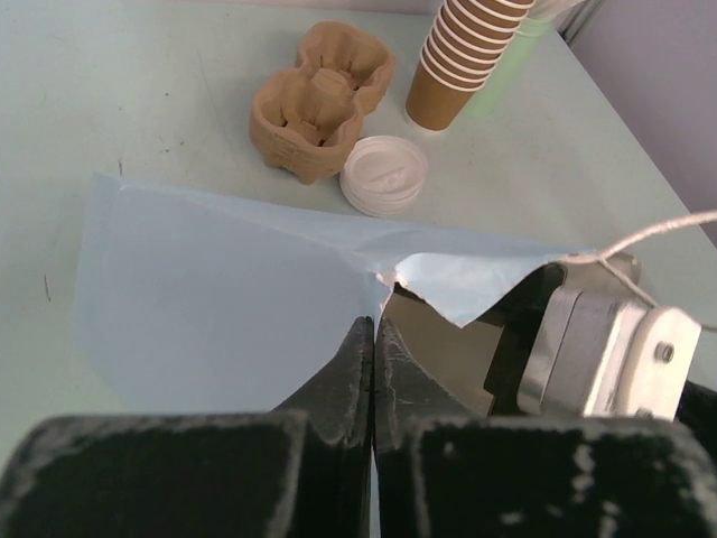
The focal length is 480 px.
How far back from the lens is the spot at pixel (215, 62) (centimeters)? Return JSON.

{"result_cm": 59.4}

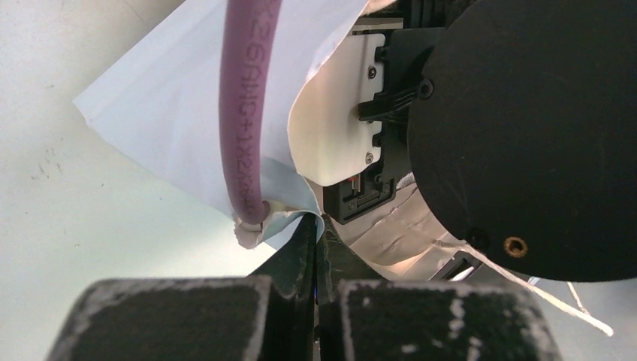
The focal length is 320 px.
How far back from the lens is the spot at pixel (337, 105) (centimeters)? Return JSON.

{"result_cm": 11.5}

